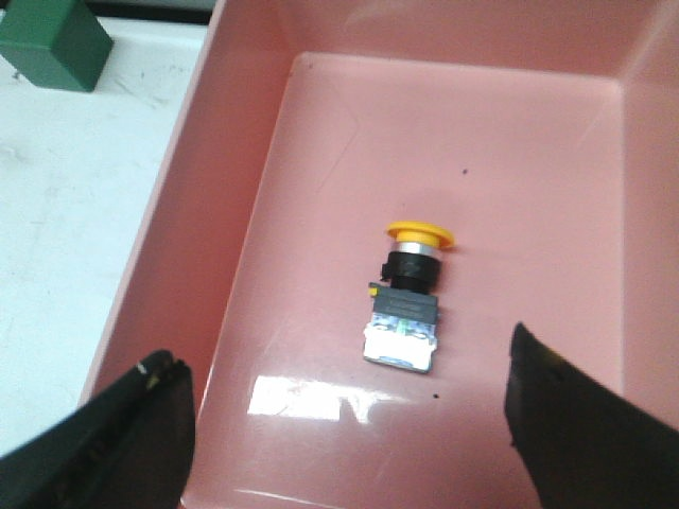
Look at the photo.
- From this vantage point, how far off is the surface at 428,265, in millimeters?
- Roughly 275mm.
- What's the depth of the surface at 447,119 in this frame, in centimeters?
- Roughly 33.5cm.
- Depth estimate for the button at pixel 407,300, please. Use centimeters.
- Roughly 27.1cm.
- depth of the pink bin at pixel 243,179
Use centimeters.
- Roughly 30.9cm.
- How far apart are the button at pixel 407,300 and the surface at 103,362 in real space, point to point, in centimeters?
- Roughly 14.5cm.
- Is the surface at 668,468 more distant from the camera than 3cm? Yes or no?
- Yes.
